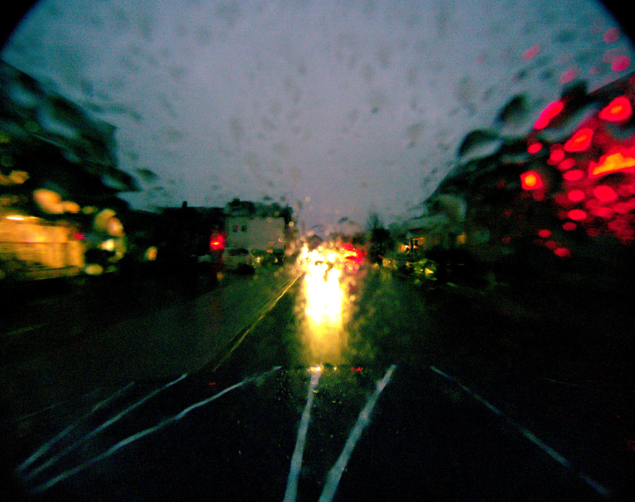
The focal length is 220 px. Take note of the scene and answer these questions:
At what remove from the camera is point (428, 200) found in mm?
26895

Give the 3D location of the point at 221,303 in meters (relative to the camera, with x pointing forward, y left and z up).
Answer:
(7.02, 3.06, -1.56)

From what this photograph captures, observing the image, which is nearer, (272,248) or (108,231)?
(108,231)

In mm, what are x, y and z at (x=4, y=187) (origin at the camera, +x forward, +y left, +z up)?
(8535, 12027, 2504)

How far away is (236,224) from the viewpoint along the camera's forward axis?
99.1 ft

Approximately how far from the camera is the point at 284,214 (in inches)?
1215

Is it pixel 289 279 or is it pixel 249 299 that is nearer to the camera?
pixel 249 299

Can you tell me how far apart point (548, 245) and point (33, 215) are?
22003mm

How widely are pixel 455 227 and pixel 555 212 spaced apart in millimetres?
10369

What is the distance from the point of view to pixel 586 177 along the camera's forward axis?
807 centimetres

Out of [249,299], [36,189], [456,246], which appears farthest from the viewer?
[456,246]

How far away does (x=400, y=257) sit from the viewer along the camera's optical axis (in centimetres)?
1733

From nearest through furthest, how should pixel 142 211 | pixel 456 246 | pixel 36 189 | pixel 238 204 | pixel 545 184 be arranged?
pixel 545 184 → pixel 36 189 → pixel 142 211 → pixel 456 246 → pixel 238 204

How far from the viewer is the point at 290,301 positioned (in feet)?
25.2

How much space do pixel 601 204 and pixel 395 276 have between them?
9497 millimetres

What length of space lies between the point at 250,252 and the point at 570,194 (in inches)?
628

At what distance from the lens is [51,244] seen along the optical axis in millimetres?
12268

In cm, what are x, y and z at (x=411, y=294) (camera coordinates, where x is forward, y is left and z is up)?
(887, -370, -162)

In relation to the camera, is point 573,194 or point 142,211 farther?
point 142,211

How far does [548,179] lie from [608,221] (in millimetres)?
2775

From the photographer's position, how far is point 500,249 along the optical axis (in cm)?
1557

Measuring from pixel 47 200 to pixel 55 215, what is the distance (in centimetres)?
66

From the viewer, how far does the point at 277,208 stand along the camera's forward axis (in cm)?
3269
